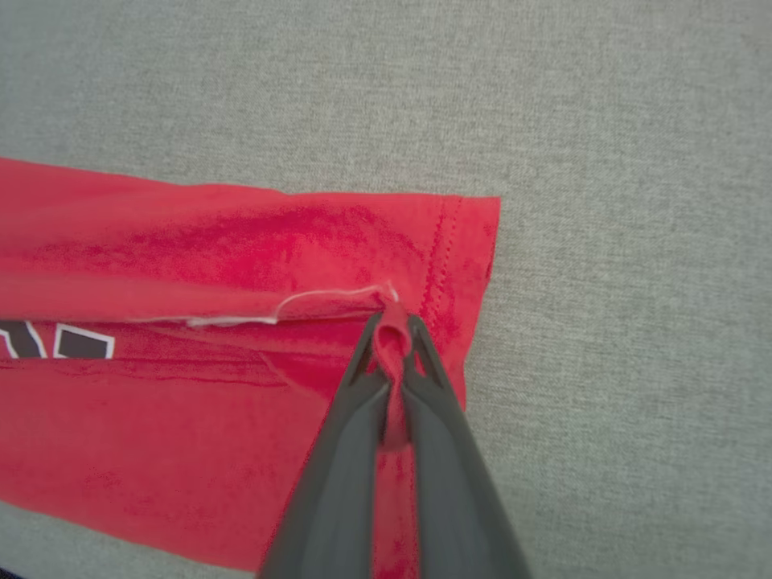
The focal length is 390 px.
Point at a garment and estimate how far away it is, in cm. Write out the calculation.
Position in the image: (196, 292)
Edge pixels: (144, 543), (180, 186)
Size in the image = √((180 - 144)² + (543 - 186)²) = 359 px
True size ≈ 13.9 cm
Depth = focal length · true size / size in the image = 390 · 13.9 / 359 = 15.1 cm
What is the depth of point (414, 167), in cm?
15.4
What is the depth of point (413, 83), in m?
0.162
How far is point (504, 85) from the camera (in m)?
0.157
